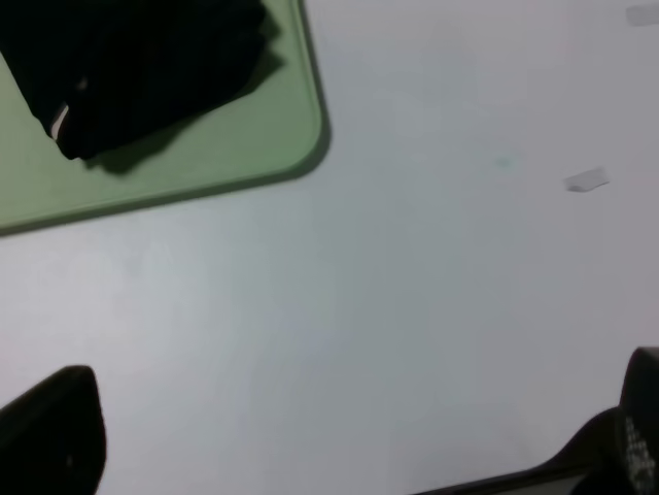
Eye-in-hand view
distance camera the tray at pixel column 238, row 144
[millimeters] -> 408mm.
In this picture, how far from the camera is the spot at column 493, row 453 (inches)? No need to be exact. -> It's roughly 15in from the lens.
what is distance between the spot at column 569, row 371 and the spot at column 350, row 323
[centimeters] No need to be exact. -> They're about 13cm apart.
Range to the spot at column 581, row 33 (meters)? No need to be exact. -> 0.43m.
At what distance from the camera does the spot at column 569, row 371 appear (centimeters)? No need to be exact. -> Depth: 38cm.
